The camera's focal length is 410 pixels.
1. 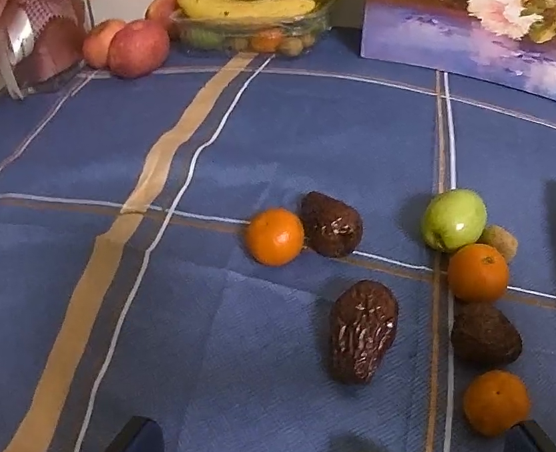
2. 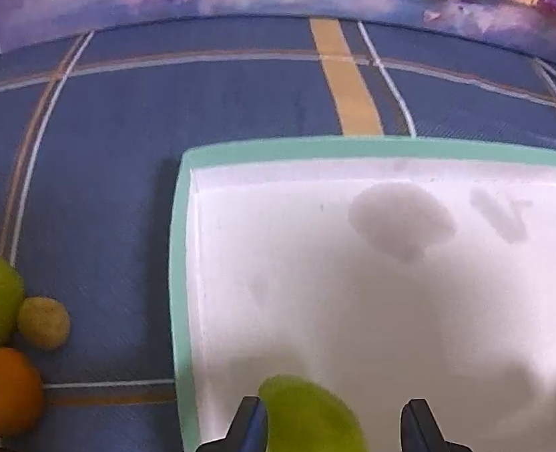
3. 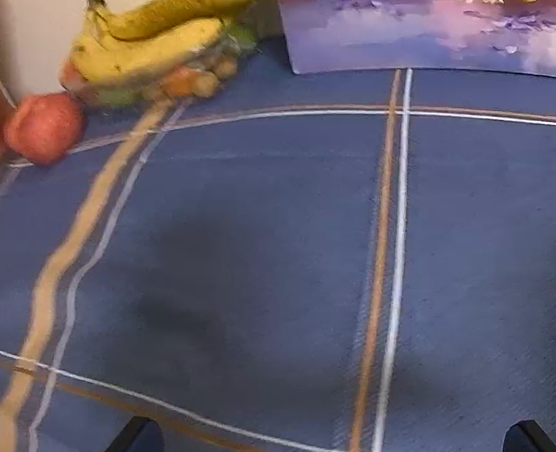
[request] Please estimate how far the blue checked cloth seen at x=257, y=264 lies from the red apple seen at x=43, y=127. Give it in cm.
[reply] approx. 29.7 cm
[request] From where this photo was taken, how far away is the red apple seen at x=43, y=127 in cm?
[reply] approx. 36.3 cm
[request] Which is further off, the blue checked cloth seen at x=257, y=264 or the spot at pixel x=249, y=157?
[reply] the spot at pixel x=249, y=157
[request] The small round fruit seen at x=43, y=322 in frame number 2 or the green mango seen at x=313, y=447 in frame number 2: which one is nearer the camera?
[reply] the green mango
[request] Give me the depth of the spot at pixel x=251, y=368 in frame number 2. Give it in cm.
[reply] approx. 16.7 cm
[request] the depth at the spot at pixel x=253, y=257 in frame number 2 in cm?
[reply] approx. 19.5 cm
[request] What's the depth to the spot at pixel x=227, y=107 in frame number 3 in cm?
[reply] approx. 33.8 cm
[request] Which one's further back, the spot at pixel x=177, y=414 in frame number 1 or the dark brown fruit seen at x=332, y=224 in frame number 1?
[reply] the dark brown fruit seen at x=332, y=224 in frame number 1
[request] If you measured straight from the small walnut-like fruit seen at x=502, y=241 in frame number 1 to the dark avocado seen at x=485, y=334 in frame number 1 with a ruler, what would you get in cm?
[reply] approx. 7.9 cm
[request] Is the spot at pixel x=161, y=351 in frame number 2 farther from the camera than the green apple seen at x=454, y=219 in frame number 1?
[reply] no
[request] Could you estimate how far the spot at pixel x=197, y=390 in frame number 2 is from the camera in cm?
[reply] approx. 15.6 cm
